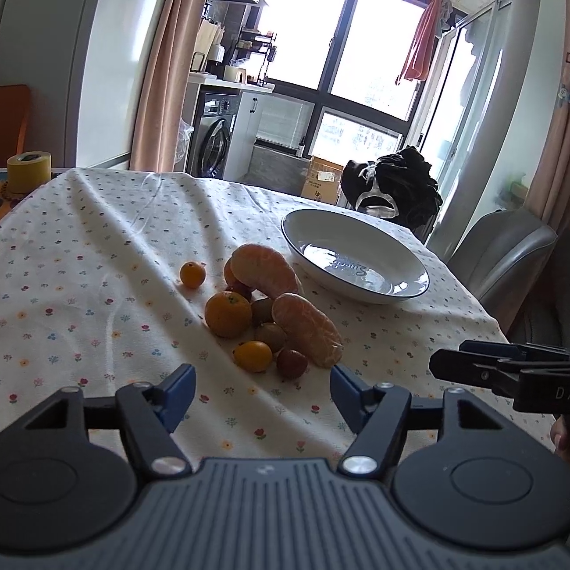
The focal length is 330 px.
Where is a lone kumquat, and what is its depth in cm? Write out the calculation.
Location: (192, 274)
Endpoints: (192, 261), (192, 289)
Apparent size = 289 - 261 = 28 px
Physical size ~ 2.7 cm
Depth = focal length * physical size / apparent size = 330 * 2.7 / 28 = 31.8 cm
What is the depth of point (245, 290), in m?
0.293
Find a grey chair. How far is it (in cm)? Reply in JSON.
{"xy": [505, 259], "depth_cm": 89.0}
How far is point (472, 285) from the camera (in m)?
1.111
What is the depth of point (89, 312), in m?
0.247
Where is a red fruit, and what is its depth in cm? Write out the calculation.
Location: (292, 363)
Endpoints: (276, 360), (306, 370)
Apparent size = sqrt((306 - 276)**2 + (370 - 360)**2) = 32 px
Physical size ~ 2.5 cm
Depth = focal length * physical size / apparent size = 330 * 2.5 / 32 = 25.8 cm
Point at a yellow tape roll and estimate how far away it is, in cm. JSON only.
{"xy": [29, 171], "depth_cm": 38.1}
